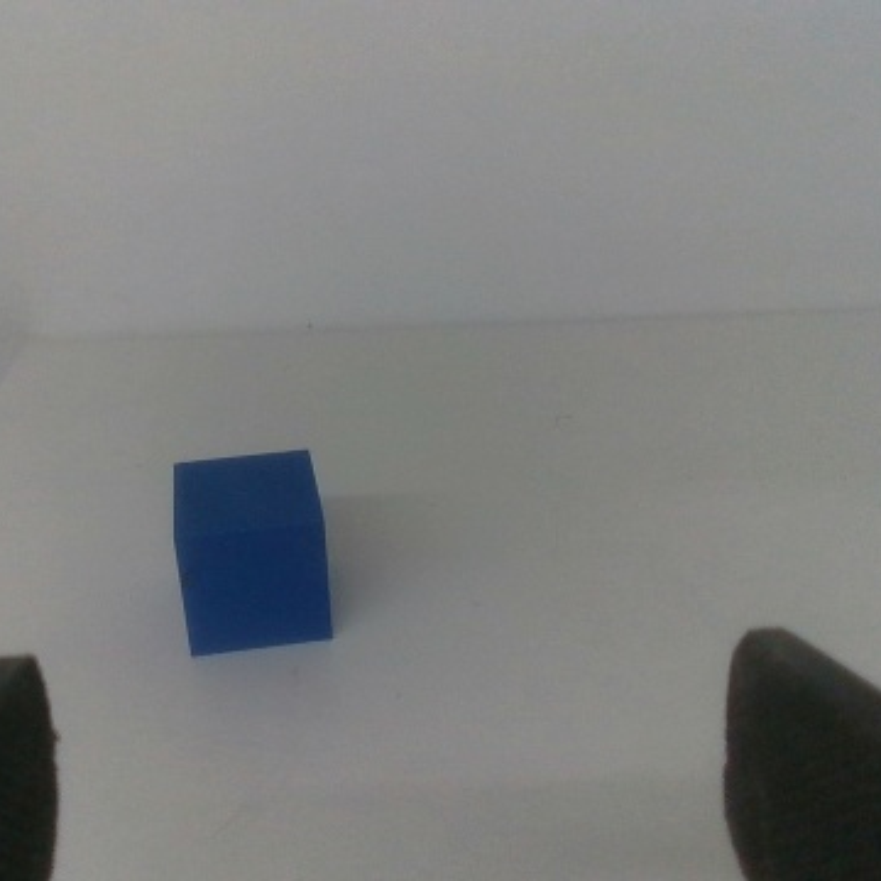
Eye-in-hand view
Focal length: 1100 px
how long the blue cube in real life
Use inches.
2.7
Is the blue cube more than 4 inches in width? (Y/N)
N
